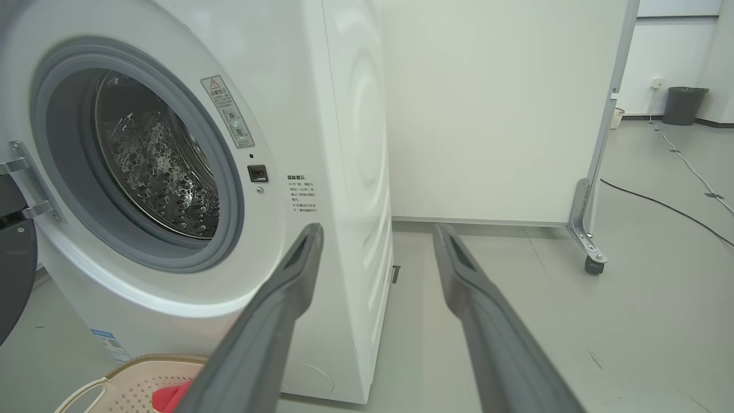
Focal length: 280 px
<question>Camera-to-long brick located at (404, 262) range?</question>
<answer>not in frame</answer>
<question>I'd like the distance from the camera to the white partition panel located at (492, 109).</question>
<answer>roughly 80.6 centimeters</answer>
<question>What's the range from the camera to the spot at (578, 169)?</question>
<answer>roughly 83.1 centimeters</answer>
